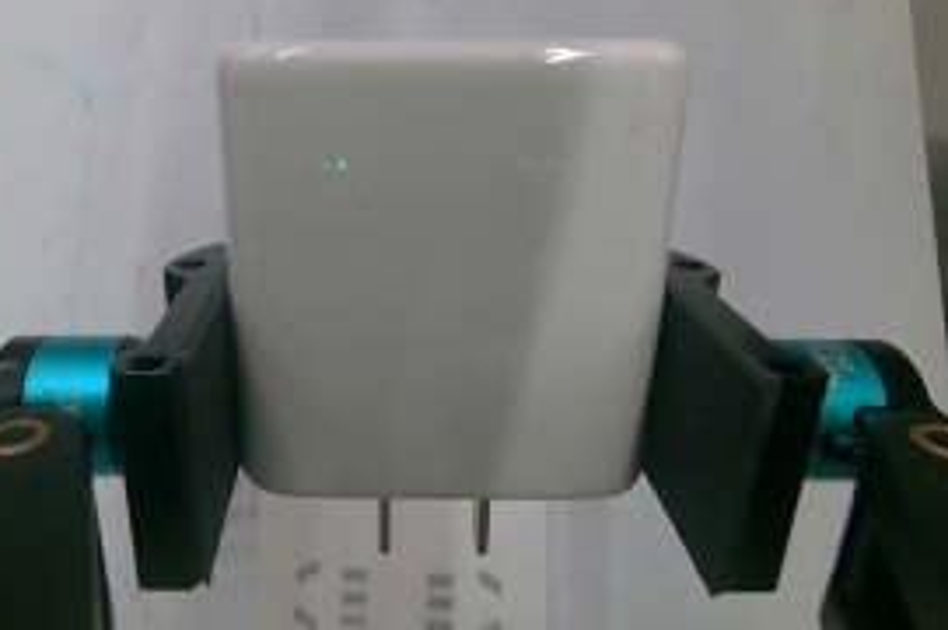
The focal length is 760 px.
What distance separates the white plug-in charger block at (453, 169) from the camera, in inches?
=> 3.2 in
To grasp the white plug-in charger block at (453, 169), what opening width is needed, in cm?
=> 4.8 cm
